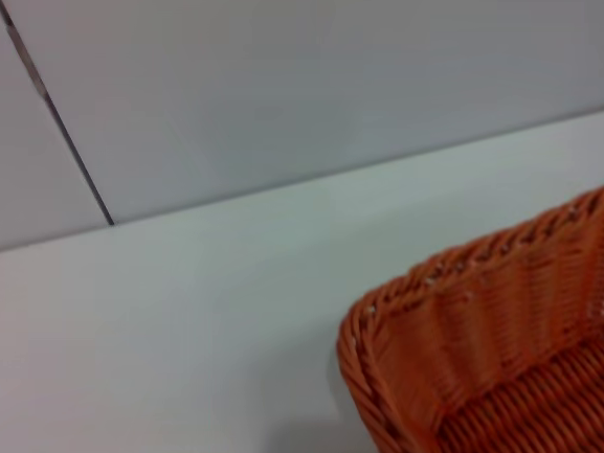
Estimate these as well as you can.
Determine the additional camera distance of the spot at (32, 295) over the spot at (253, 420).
8.0 cm

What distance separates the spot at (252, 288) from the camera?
42.3 cm

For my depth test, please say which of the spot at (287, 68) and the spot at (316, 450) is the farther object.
The spot at (287, 68)

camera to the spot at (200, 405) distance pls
37.1 cm

